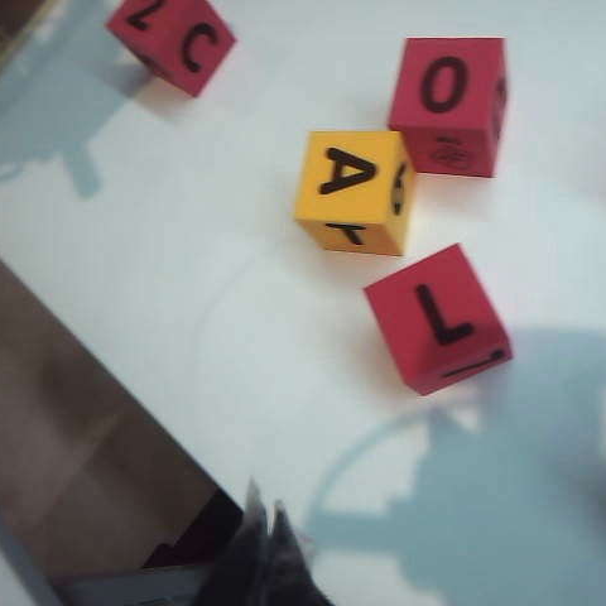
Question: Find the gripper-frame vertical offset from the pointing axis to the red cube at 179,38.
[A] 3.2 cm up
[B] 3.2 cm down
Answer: A

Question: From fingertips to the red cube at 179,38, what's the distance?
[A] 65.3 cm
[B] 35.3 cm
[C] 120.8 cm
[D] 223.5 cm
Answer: B

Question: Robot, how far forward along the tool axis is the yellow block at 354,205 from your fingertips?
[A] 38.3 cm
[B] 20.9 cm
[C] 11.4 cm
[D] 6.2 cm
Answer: B

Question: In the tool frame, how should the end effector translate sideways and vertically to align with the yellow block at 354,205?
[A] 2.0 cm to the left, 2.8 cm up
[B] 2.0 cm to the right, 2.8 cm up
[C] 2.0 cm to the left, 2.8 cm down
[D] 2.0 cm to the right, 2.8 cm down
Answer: D

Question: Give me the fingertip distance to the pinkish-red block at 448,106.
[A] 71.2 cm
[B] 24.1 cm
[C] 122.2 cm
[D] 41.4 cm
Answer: B

